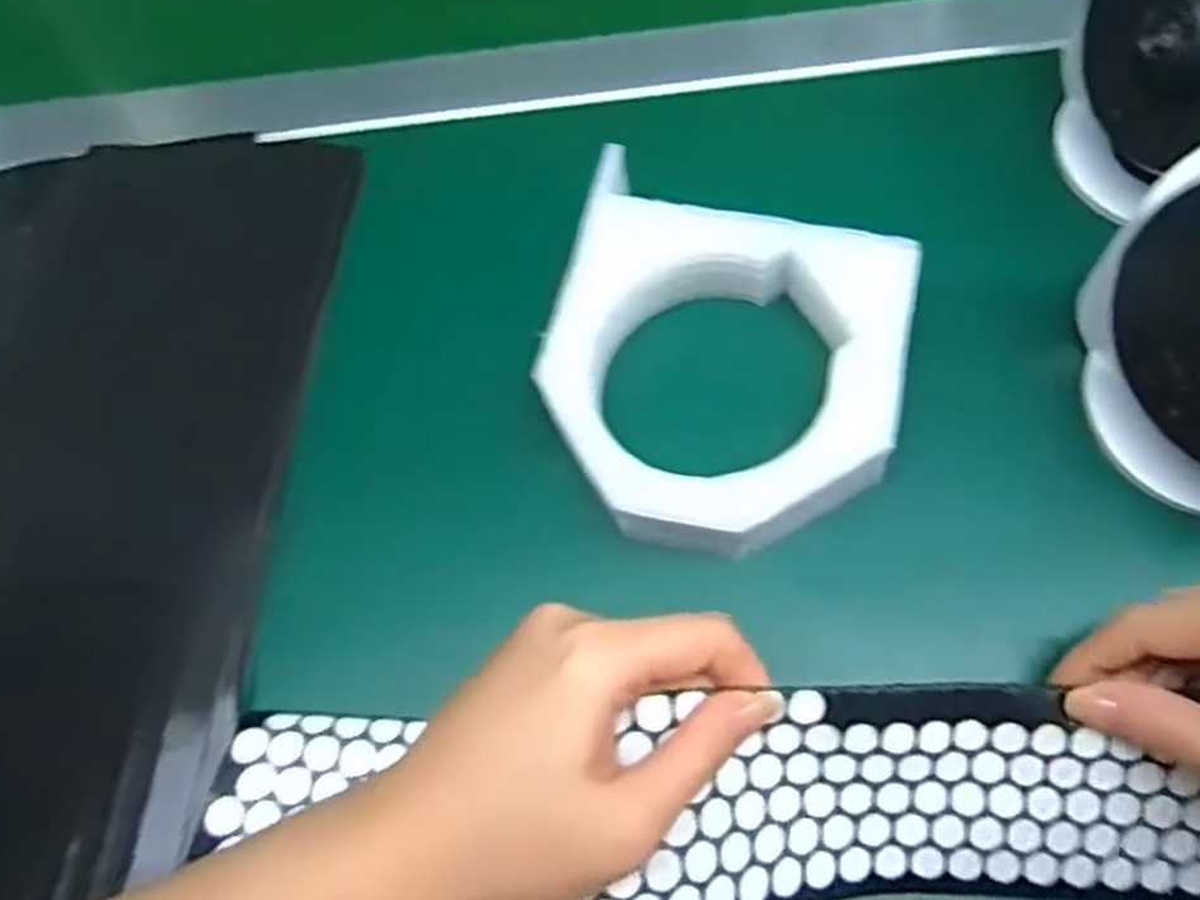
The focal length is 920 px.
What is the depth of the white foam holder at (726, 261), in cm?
32.9
